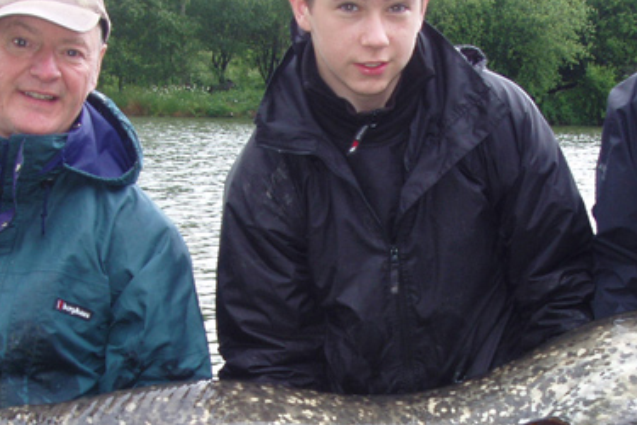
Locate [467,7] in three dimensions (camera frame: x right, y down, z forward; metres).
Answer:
(5.50, -7.44, 40.58)

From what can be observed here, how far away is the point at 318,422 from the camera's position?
3202mm

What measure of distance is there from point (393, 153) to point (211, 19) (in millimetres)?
38432

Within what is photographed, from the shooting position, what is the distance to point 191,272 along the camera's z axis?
3612 mm

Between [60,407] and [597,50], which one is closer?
[60,407]

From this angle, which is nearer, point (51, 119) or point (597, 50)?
point (51, 119)

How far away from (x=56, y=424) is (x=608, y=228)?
1.90m

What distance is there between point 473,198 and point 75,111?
1326 mm

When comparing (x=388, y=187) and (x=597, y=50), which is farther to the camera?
(x=597, y=50)

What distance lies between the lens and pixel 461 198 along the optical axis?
362 centimetres

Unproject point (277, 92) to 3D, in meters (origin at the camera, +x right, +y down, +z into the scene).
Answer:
(-0.14, -0.40, 3.69)

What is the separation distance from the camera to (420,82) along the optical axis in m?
3.65

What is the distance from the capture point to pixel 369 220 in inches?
141

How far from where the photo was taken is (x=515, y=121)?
3.67m

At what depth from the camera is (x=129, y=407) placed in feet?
10.4

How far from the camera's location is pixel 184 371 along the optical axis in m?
3.42

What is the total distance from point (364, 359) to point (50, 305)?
105 cm

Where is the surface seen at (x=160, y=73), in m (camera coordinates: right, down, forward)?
(-5.75, -4.99, 40.43)

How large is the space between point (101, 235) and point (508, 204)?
4.45ft

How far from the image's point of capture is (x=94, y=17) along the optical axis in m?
3.60

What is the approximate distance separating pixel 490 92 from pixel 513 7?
38977mm
